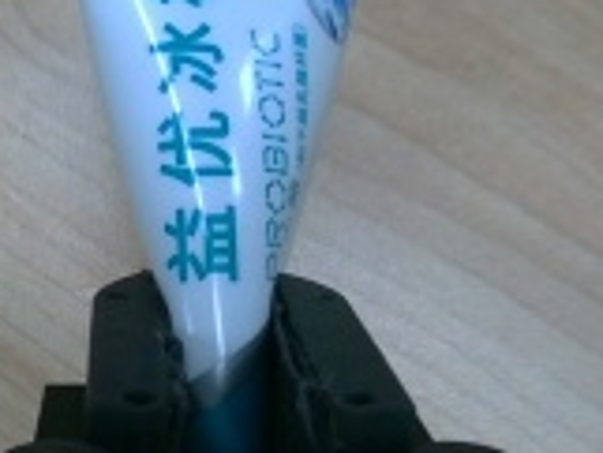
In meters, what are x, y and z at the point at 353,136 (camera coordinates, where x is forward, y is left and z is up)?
(0.153, -0.009, 0.016)

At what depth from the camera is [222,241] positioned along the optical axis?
0.287 ft

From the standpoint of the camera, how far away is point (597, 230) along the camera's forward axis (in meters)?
0.156

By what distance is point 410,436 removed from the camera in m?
0.077

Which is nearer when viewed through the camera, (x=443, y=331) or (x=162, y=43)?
(x=162, y=43)

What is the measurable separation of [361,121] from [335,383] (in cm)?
8.1

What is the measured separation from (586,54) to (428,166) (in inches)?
1.38

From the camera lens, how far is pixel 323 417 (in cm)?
7.8

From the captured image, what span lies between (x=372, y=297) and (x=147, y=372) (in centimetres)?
7.5

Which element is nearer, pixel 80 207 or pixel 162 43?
pixel 162 43

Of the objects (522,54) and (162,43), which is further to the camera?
(522,54)

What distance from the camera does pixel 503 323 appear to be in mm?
151

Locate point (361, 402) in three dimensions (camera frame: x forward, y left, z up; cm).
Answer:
(7.9, -0.5, -1.7)

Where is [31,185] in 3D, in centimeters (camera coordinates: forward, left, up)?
(14.2, 4.9, 0.8)

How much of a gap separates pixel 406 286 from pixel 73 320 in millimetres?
59

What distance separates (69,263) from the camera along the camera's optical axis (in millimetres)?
141

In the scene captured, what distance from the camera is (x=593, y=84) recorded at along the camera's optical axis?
0.160 metres

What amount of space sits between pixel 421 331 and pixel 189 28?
0.080m

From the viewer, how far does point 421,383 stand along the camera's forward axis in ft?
0.484

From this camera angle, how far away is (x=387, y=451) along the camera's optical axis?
76 millimetres
